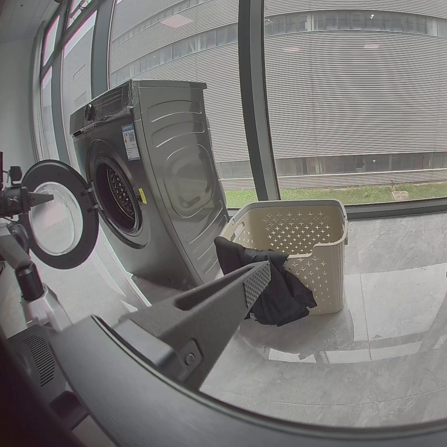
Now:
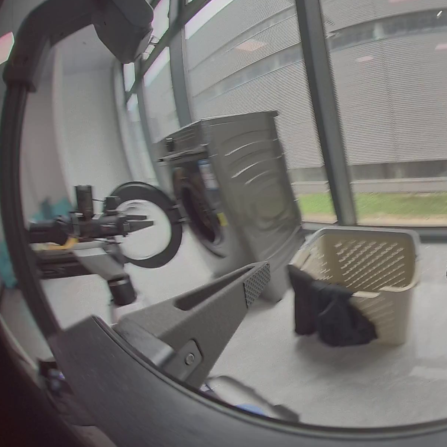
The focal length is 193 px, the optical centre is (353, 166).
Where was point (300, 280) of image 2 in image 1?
[231, 250]
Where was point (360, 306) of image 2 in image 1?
[295, 270]
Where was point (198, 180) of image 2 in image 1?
[119, 153]
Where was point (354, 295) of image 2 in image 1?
[289, 258]
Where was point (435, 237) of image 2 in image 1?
[356, 215]
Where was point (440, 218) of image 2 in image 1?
[360, 197]
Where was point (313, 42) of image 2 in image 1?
[251, 23]
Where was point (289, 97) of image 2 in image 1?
[215, 74]
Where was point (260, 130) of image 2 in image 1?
[186, 100]
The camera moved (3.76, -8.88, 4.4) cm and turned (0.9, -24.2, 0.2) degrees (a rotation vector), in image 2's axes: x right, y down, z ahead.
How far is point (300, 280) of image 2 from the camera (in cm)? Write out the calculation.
Match in image 1: (231, 250)
Lens distortion: too large to triangulate
Depth by eye: about 48.9 cm
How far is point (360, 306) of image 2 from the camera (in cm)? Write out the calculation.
Match in image 1: (295, 270)
Lens distortion: too large to triangulate
Depth by eye: about 45.8 cm
